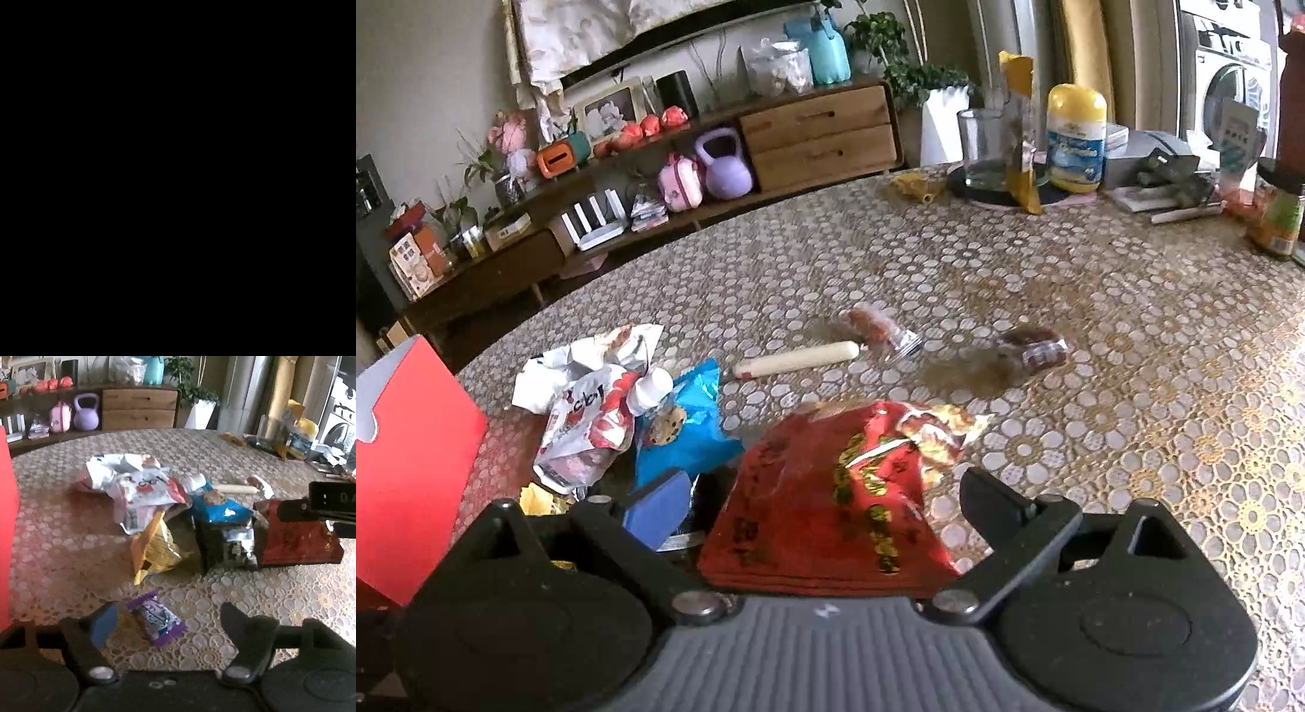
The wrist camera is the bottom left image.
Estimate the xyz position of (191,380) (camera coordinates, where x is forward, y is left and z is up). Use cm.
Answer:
(148.2, -11.0, 116.4)

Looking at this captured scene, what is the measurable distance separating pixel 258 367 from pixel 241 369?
131 mm

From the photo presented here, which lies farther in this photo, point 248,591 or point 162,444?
point 162,444

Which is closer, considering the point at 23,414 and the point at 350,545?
the point at 350,545

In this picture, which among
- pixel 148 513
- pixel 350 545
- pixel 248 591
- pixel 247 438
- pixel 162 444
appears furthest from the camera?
pixel 247 438

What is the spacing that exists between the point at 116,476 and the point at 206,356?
1720 mm

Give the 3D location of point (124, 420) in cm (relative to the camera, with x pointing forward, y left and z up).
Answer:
(141.6, 35.6, 77.4)

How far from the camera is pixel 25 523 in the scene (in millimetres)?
230

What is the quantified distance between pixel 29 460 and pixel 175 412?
1.372 metres

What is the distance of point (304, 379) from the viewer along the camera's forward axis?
1.212 meters

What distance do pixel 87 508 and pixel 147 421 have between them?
1430 mm

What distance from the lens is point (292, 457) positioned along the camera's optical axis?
0.545 m

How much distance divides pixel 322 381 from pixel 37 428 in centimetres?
199.3

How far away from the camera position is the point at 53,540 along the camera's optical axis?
217 millimetres

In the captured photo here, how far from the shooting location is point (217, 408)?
5.487ft

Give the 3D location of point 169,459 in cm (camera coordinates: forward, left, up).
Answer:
(39.1, 1.4, 13.0)

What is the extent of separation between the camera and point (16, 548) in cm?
20.1

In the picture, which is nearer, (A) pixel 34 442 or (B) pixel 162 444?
(B) pixel 162 444

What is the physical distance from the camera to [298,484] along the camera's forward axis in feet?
1.376

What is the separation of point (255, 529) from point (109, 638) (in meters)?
0.170

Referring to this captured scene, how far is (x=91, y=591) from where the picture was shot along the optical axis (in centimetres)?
18.2

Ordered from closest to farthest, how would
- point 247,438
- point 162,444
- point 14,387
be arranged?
point 162,444 → point 247,438 → point 14,387

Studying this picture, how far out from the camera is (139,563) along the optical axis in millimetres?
185
